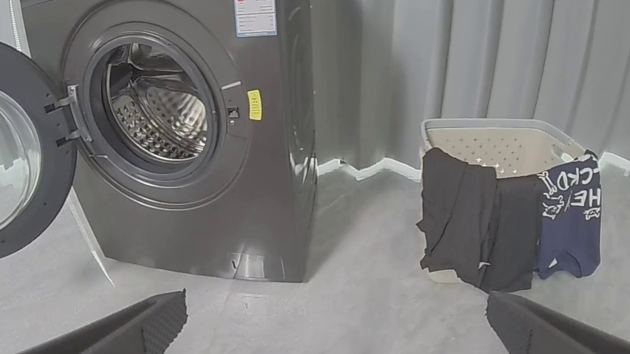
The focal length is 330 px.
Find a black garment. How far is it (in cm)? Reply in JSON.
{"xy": [455, 191], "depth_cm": 59.4}
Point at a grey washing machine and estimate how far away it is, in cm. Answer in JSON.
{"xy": [164, 91], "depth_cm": 90.1}
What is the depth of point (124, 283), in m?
0.749
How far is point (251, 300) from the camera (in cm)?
73.1
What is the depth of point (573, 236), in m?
0.608
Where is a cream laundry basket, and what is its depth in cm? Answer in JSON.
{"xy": [522, 148], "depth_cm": 83.4}
